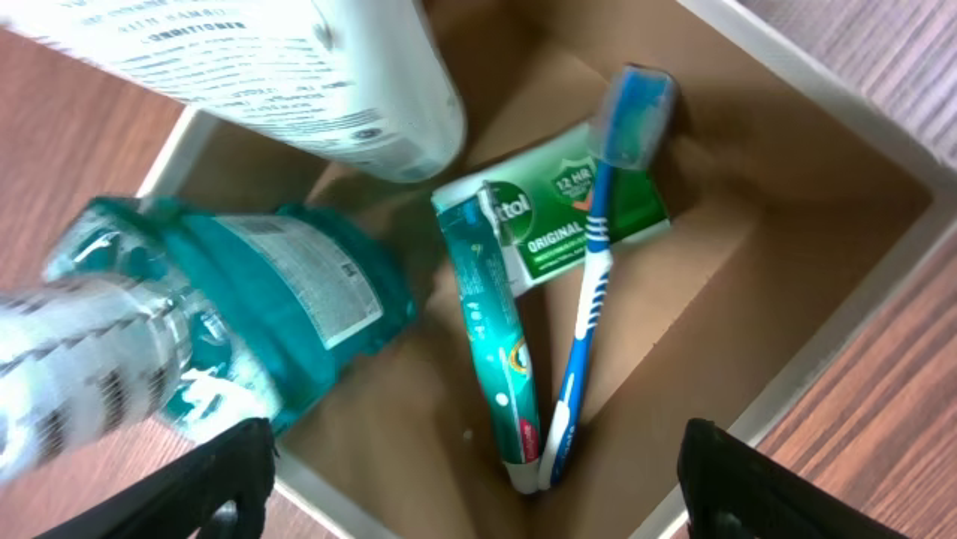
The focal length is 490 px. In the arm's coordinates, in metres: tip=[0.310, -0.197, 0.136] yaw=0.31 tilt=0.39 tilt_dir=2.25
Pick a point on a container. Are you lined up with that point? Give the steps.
Container: pixel (748, 285)
Where the gripper would land: (516, 330)
Gap right in the image ~ 0.091 m
Gap up in the image ~ 0.020 m
Image right, in the arm's axes = (cos(yaw), sin(yaw)) = (cos(0.31), sin(0.31)) = (0.952, 0.305)
Image up, in the arm's axes = (-sin(yaw), cos(yaw)) = (-0.305, 0.952)
Move = gap right * image right + gap up * image up = 0.091 * (0.952, 0.305) + 0.020 * (-0.305, 0.952) = (0.081, 0.047) m
New position = tip + move = (0.310, -0.197) + (0.081, 0.047) = (0.391, -0.150) m
Distance to move = sqrt(0.081**2 + 0.047**2) = 0.094 m
Lined up (within 0.02 m)? 0.094 >= 0.02, so no
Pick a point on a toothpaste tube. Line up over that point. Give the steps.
Toothpaste tube: pixel (494, 345)
Where the gripper would land: (516, 330)
Gap right in the image ~ -0.008 m
Gap up in the image ~ -0.007 m
Image right, in the arm's axes = (cos(yaw), sin(yaw)) = (cos(0.31), sin(0.31)) = (0.952, 0.305)
Image up, in the arm's axes = (-sin(yaw), cos(yaw)) = (-0.305, 0.952)
Move = gap right * image right + gap up * image up = -0.008 * (0.952, 0.305) + (-0.007) * (-0.305, 0.952) = (-0.005, -0.009) m
New position = tip + move = (0.310, -0.197) + (-0.005, -0.009) = (0.305, -0.206) m
Distance to move = sqrt((-0.005)**2 + (-0.009)**2) = 0.010 m
Lined up to begin with (within 0.02 m)? 0.010 < 0.02, so yes
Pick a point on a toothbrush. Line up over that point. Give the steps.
Toothbrush: pixel (591, 285)
Where the gripper would land: (516, 330)
Gap right in the image ~ 0.030 m
Gap up in the image ~ 0.019 m
Image right, in the arm's axes = (cos(yaw), sin(yaw)) = (cos(0.31), sin(0.31)) = (0.952, 0.305)
Image up, in the arm's axes = (-sin(yaw), cos(yaw)) = (-0.305, 0.952)
Move = gap right * image right + gap up * image up = 0.030 * (0.952, 0.305) + 0.019 * (-0.305, 0.952) = (0.023, 0.027) m
New position = tip + move = (0.310, -0.197) + (0.023, 0.027) = (0.333, -0.170) m
Distance to move = sqrt(0.023**2 + 0.027**2) = 0.035 m
Lined up to begin with (within 0.02 m)? 0.035 >= 0.02, so no
